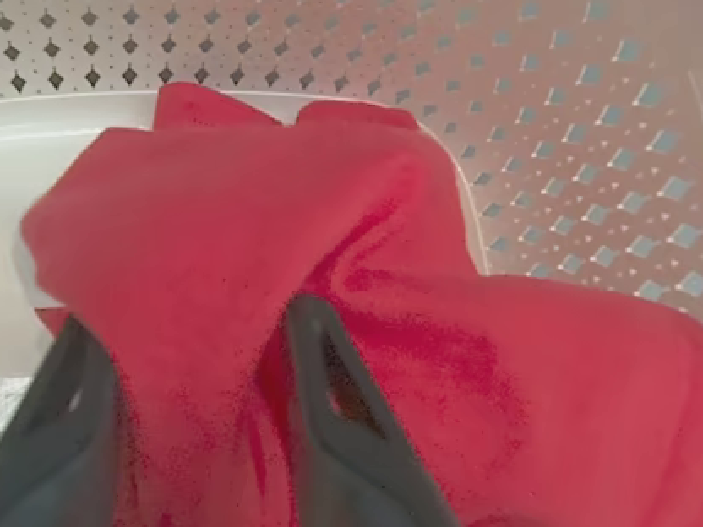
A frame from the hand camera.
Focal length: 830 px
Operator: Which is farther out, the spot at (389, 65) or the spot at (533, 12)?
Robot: the spot at (389, 65)
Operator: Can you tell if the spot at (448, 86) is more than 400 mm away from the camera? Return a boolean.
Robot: false
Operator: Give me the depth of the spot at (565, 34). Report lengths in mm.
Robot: 212 mm
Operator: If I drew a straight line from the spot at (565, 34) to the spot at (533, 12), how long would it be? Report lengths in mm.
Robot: 10 mm
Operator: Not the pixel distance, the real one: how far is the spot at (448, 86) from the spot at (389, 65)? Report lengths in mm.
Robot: 20 mm
